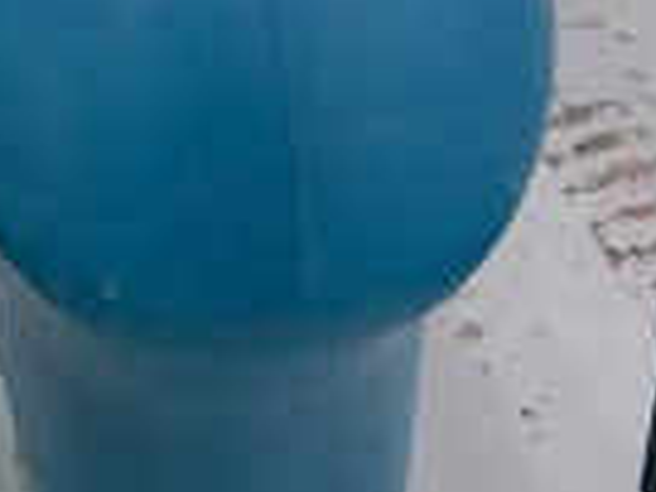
Let me know the depth of the blue bottle seen at (229,166). Answer in a sentence.
=> The blue bottle seen at (229,166) sits 6.6 centimetres from the camera.
does the spot at (576,393) sit further than 10 centimetres away from the lens
=> yes
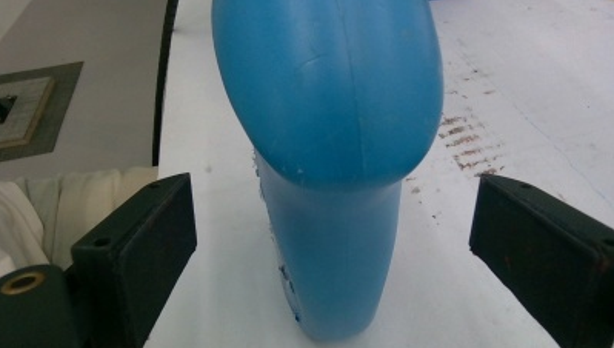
Let me know the depth of the spot at (420,264). Answer in a sentence.
=> The spot at (420,264) sits 20.0 centimetres from the camera.
does the bottle seen at (337,125) sit further than 13 centimetres away from the lens
=> no
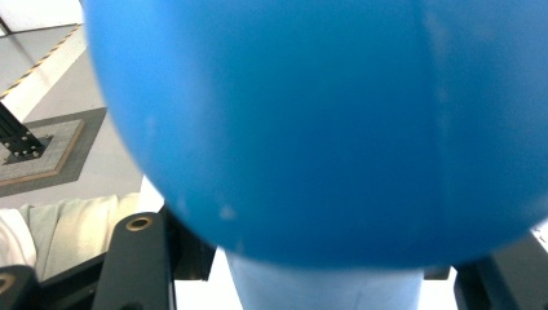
Let me know the depth of the bottle seen at (323,129). Answer in a sentence.
=> The bottle seen at (323,129) sits 4.7 centimetres from the camera.
does the spot at (154,200) sit further than 10 centimetres away from the lens
=> yes
